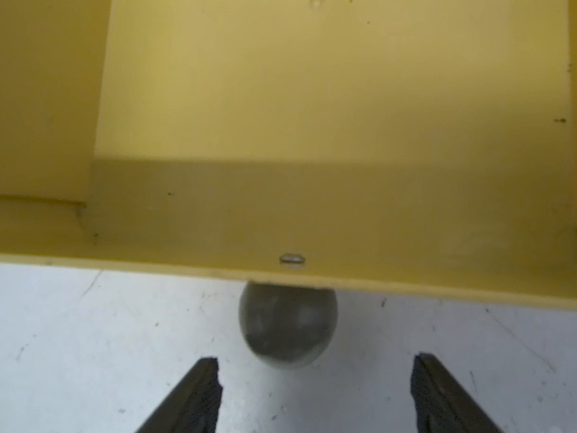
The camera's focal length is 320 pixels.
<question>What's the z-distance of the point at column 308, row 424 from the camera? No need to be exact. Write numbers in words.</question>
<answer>One hundred twenty-two millimetres</answer>
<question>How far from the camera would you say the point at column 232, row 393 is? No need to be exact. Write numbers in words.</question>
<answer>One hundred twenty-nine millimetres</answer>
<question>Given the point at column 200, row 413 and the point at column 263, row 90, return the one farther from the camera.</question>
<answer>The point at column 263, row 90</answer>
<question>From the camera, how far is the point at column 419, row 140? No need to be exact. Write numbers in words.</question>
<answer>One hundred sixteen millimetres</answer>
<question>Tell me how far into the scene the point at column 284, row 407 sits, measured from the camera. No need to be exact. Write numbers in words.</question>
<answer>One hundred twenty-four millimetres</answer>
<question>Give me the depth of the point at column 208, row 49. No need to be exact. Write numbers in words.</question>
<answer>One hundred thirty-four millimetres</answer>
